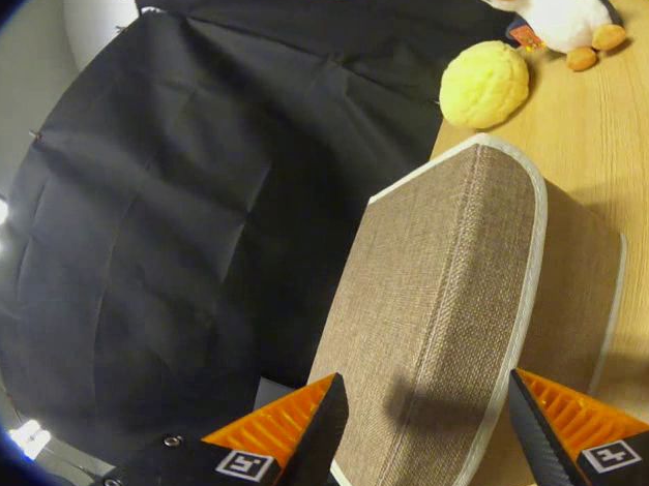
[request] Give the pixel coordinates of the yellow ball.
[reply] column 483, row 84
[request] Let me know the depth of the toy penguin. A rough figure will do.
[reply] 0.26 metres
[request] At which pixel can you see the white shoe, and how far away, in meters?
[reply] I don't see the white shoe anywhere in the frame.
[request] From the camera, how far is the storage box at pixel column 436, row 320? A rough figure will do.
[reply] 0.14 metres
